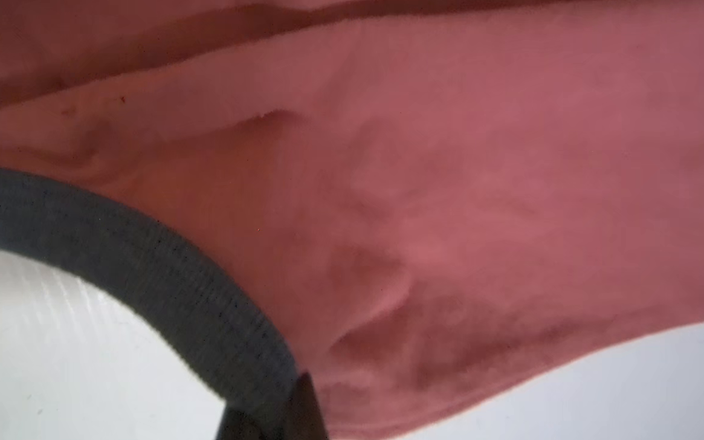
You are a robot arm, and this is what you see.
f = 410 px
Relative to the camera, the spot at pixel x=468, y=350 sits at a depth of 16 cm.
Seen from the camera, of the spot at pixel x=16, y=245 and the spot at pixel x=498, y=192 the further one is the spot at pixel x=498, y=192.
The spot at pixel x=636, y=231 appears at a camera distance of 15 cm.
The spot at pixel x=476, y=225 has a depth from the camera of 13 cm.
